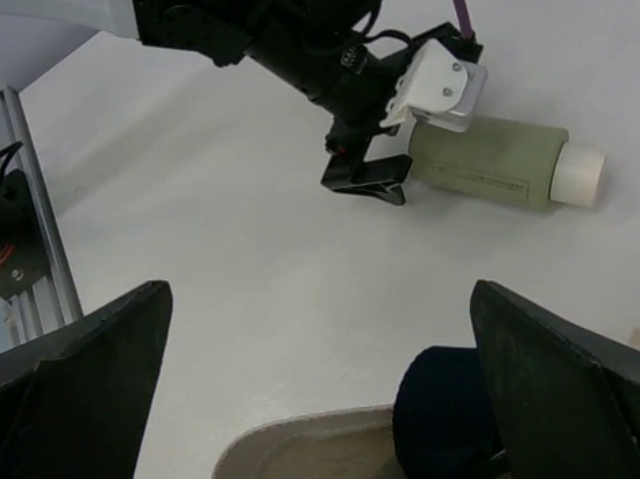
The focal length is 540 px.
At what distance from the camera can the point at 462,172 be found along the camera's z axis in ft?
1.51

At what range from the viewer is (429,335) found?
45.2 centimetres

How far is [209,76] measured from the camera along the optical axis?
27.52 inches

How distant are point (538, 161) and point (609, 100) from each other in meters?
0.12

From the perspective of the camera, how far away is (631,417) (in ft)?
0.24

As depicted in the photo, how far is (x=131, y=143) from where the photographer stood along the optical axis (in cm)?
69.8

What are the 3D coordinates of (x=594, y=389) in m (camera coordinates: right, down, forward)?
(0.043, 0.024, 0.083)

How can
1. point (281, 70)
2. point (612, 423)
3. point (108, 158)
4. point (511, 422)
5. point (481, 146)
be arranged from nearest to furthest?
point (612, 423) → point (511, 422) → point (281, 70) → point (481, 146) → point (108, 158)

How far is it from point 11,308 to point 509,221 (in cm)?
57.7

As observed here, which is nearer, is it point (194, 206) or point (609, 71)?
point (609, 71)

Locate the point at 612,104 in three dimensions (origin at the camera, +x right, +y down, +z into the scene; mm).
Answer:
(268, -124, 480)

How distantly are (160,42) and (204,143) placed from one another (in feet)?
0.96

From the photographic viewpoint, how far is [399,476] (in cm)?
30.5

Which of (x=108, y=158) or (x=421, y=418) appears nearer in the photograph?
(x=421, y=418)

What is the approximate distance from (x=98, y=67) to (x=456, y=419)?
0.79 meters

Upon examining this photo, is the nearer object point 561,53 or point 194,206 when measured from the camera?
point 561,53

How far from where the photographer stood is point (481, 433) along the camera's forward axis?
0.644 feet

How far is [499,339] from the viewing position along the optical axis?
0.13 meters

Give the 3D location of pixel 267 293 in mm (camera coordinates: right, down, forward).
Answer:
(-51, 53, 527)

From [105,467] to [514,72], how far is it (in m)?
0.53

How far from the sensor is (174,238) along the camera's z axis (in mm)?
600

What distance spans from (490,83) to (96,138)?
1.703 ft

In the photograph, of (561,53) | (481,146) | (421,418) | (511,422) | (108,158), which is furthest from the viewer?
(108,158)
